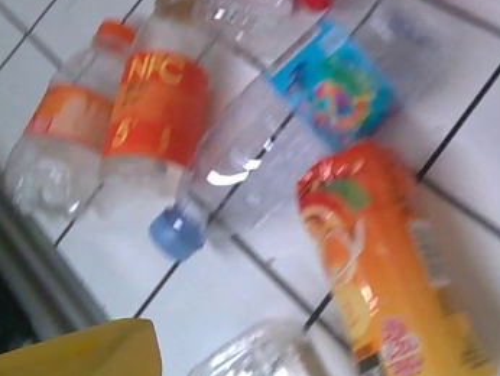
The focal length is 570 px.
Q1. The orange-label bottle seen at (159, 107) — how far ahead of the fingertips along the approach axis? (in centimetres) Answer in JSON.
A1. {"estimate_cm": 25.9}

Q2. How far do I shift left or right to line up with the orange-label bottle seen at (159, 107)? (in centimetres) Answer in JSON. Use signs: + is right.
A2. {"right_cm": -11.3}

